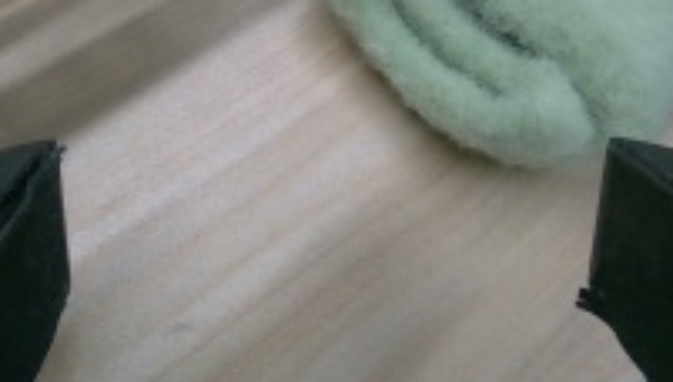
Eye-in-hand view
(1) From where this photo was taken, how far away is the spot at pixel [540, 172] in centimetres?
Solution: Roughly 14.6 cm.
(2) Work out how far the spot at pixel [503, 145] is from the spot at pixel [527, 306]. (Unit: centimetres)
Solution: Roughly 2.9 cm.
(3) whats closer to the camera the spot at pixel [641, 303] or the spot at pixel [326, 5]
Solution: The spot at pixel [641, 303].
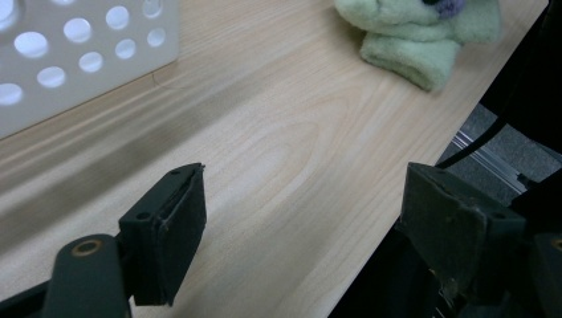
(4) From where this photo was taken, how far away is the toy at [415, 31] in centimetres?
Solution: Roughly 18.1 cm.
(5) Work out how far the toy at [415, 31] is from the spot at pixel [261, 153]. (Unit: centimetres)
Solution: Roughly 12.9 cm.
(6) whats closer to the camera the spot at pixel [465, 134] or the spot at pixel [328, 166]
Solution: The spot at pixel [328, 166].
